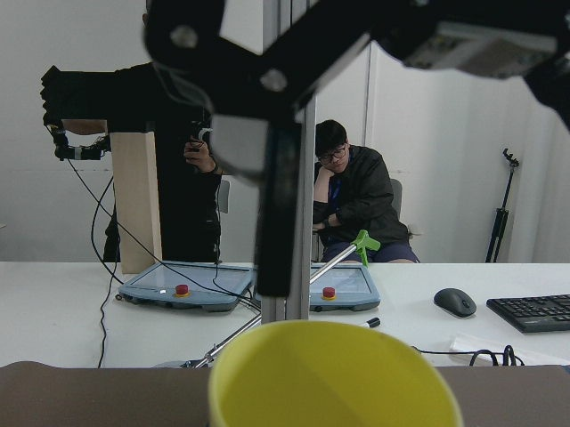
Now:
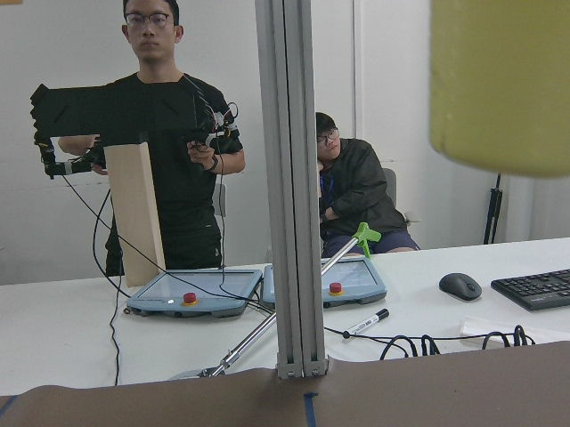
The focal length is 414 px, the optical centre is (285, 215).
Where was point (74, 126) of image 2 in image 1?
[83, 109]
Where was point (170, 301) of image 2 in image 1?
[162, 291]
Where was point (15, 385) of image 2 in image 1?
out of view
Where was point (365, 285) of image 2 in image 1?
[359, 292]
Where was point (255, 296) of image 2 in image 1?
[247, 294]
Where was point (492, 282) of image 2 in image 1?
[488, 301]
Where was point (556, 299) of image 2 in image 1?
[550, 323]
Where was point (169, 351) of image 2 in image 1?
[156, 341]
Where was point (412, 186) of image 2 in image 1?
[418, 199]
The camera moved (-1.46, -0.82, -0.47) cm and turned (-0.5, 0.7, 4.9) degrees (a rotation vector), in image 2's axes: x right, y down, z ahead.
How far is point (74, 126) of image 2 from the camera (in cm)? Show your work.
Same point in image 1: (83, 109)
Lens distortion: small
With the camera's turn undone = (83, 109) rotated by (0.5, -0.7, -4.9) degrees = (68, 123)
Disparity in x = 68 - 74 = -6 px, too small to triangulate
Estimated depth ~ 105.7 cm
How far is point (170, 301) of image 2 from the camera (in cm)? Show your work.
Same point in image 1: (162, 291)
Lens distortion: small
With the camera's turn undone = (162, 291) rotated by (0.5, -0.7, -4.9) degrees = (164, 298)
Disparity in x = 164 - 170 = -6 px, too small to triangulate
Estimated depth ~ 99.2 cm
